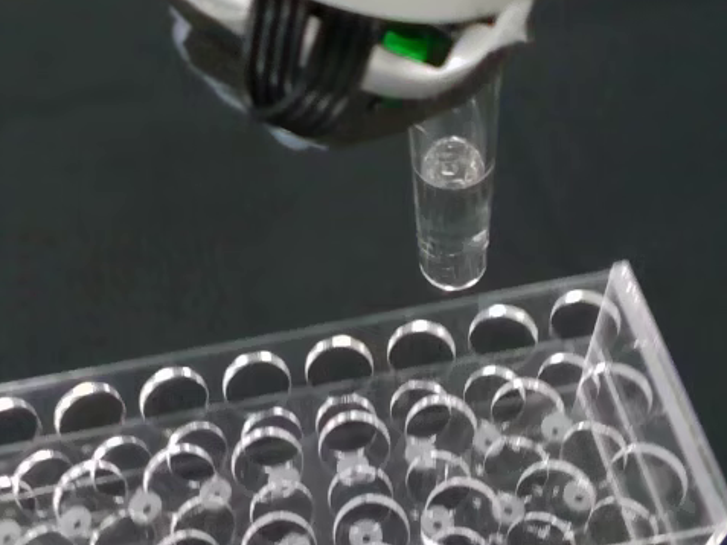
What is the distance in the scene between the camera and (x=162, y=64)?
45.2cm

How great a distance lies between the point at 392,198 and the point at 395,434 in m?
0.114

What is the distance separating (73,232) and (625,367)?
0.773ft

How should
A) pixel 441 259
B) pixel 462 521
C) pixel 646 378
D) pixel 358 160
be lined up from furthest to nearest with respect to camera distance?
1. pixel 358 160
2. pixel 441 259
3. pixel 462 521
4. pixel 646 378

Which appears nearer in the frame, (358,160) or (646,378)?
(646,378)

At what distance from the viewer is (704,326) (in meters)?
0.353

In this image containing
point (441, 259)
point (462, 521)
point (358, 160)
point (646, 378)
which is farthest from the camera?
point (358, 160)

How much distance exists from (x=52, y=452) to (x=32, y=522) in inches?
0.95

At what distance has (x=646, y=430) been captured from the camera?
26.8cm

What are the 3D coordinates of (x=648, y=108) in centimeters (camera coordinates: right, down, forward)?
(12.5, -7.2, 42.0)

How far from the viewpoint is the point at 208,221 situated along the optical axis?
0.393 metres

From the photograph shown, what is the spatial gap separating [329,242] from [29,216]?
0.431 ft

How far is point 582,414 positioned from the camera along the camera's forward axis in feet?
1.058

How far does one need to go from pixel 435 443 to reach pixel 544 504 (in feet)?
0.135

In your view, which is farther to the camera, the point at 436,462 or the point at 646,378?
the point at 436,462

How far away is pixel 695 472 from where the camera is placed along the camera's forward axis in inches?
9.54

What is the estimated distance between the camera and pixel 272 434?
0.327 m

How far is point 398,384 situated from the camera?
1.090ft

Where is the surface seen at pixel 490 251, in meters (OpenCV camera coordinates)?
(0.051, -0.008, 0.377)

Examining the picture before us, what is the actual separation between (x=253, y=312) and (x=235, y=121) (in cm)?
10.7

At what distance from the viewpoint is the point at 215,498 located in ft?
1.033

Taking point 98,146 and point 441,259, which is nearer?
point 441,259

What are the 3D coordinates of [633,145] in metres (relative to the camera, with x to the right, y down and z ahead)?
(0.115, -0.055, 0.408)
